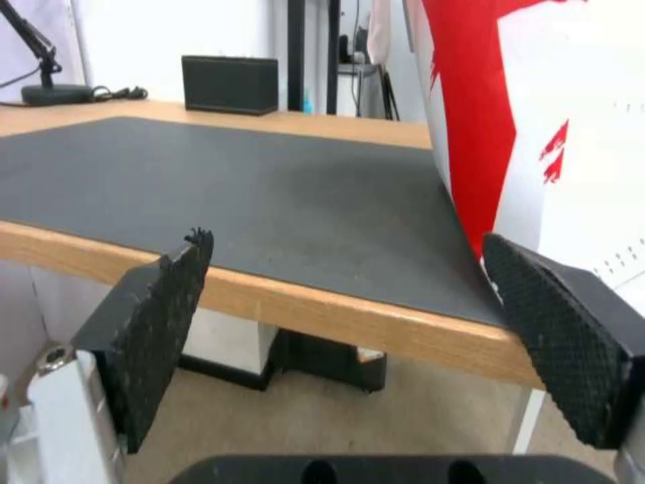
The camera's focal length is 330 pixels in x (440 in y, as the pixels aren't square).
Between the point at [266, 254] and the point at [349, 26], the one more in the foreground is the point at [266, 254].
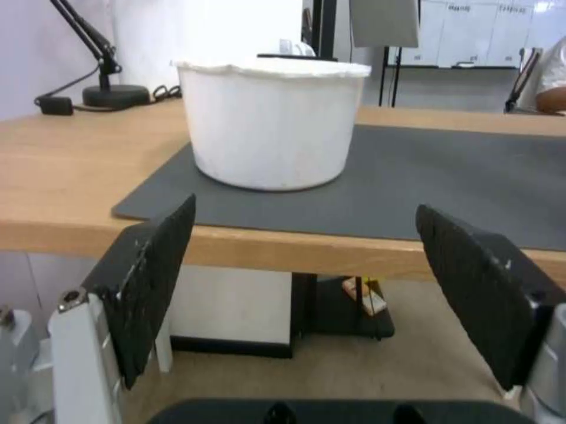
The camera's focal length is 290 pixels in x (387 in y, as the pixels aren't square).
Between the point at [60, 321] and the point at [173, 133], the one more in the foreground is the point at [60, 321].
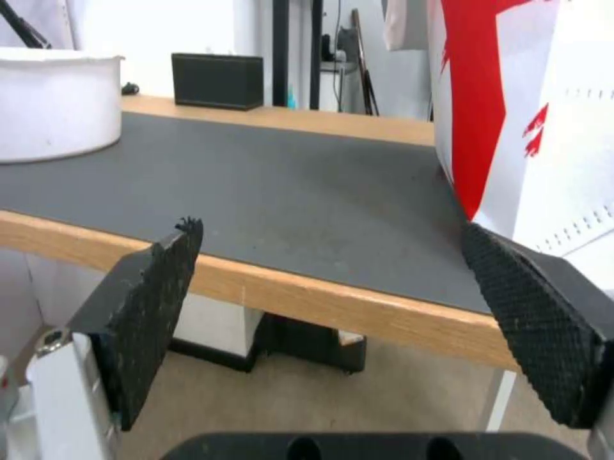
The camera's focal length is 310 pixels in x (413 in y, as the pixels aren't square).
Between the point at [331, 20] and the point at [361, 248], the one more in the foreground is the point at [361, 248].
